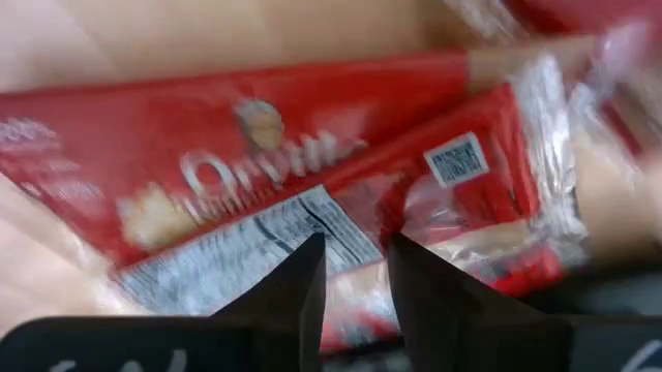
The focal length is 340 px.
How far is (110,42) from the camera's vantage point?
8.6cm

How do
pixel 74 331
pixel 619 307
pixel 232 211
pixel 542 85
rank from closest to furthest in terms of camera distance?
1. pixel 74 331
2. pixel 542 85
3. pixel 232 211
4. pixel 619 307

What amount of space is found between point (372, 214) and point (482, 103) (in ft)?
0.14

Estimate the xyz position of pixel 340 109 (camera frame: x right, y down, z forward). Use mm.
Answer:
(3, -20, 84)

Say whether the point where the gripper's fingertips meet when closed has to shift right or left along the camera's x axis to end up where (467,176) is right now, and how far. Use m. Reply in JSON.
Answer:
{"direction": "right", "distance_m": 0.028}

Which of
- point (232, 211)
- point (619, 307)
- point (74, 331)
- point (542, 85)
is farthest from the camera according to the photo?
point (619, 307)

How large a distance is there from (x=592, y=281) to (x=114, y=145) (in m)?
0.19

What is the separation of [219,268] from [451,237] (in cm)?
8.0

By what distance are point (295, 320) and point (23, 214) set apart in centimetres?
12.9

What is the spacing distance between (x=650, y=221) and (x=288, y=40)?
0.16 metres

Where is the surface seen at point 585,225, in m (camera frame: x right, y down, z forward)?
(0.104, 0.015, 0.133)

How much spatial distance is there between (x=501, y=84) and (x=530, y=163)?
0.03 metres

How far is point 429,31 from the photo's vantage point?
0.09 metres

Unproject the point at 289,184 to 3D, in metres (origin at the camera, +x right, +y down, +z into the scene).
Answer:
(-0.011, -0.001, 0.099)

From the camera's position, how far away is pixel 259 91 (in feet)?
0.27

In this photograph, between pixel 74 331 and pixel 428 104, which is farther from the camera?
pixel 428 104

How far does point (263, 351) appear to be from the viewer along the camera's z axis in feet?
0.13

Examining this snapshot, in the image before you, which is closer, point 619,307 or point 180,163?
point 180,163

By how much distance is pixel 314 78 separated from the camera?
80 mm

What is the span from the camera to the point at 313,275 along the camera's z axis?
7.5 cm

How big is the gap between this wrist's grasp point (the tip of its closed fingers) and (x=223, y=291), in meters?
0.06

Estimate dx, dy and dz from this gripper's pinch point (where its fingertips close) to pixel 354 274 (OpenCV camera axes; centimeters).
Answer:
(-0.1, 1.3, 1.2)

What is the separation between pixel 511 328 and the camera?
0.04 meters

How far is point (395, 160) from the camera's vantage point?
90mm

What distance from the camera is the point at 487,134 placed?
0.08 metres

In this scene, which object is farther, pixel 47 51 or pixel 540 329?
pixel 47 51

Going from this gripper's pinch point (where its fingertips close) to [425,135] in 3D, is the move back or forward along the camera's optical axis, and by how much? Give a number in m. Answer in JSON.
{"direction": "back", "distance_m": 0.024}
